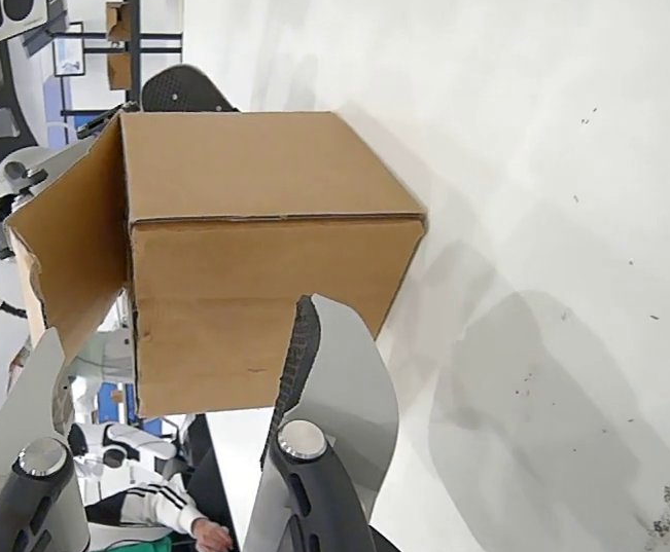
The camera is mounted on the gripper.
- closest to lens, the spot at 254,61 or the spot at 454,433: The spot at 454,433.
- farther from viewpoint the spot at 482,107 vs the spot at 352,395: The spot at 482,107.
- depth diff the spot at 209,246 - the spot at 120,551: -40.0 inches.
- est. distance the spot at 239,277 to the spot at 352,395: 2.2 inches.
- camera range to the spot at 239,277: 5.3 inches.
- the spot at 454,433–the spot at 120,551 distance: 53.3 inches.
